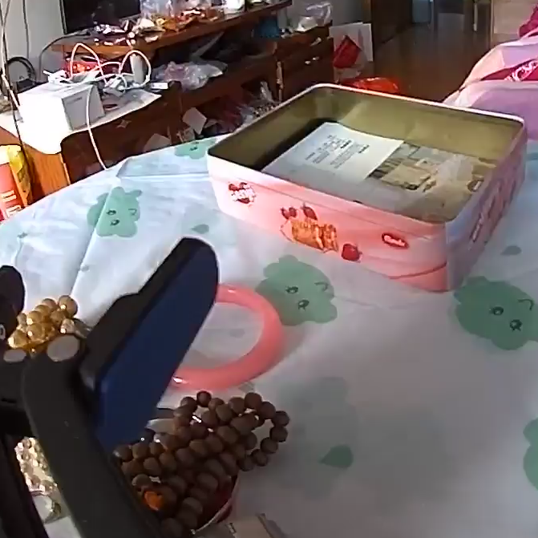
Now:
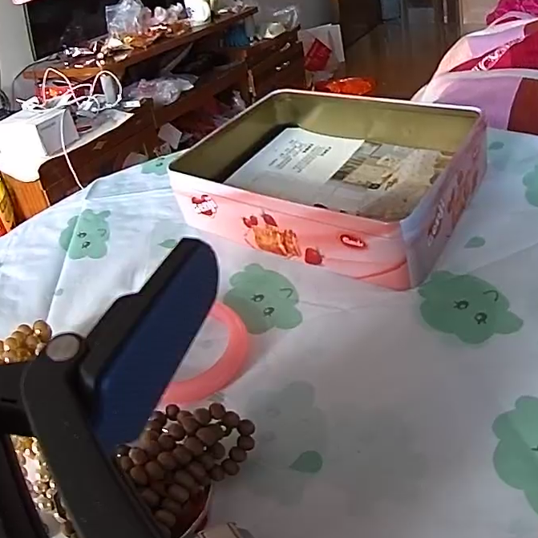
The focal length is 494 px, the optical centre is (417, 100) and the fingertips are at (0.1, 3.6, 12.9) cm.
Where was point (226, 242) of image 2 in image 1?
[261, 232]
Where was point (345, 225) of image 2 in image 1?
[386, 224]
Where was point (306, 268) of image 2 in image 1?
[343, 263]
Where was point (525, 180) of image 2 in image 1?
out of view
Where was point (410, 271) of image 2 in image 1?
[448, 274]
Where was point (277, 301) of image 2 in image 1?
[311, 294]
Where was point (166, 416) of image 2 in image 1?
[197, 403]
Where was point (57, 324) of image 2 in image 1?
[82, 301]
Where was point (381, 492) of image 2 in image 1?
[408, 490]
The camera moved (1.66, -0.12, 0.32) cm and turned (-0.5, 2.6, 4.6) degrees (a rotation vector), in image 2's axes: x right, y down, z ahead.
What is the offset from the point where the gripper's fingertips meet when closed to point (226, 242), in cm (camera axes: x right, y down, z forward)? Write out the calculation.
In image 1: (261, 232)
Lens distortion: too large to triangulate
Depth ≈ 31.1 cm
Right of the camera ≈ -13.1 cm
Down from the camera ≈ 9.7 cm
From the fingertips = (right, down, depth) − fingertips = (-13.1, 9.7, 31.1) − (0.1, 3.6, 12.9) = (-13.2, 6.1, 18.2) cm
Between the fingers? no
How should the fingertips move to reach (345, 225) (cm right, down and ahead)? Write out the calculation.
In image 1: (386, 224)
Lens distortion: too large to triangulate
Depth ≈ 26.0 cm
Right of the camera ≈ -3.9 cm
Down from the camera ≈ 6.8 cm
From the fingertips = (right, down, depth) − fingertips = (-3.9, 6.8, 26.0) − (0.1, 3.6, 12.9) = (-4.0, 3.2, 13.1) cm
Between the fingers? no
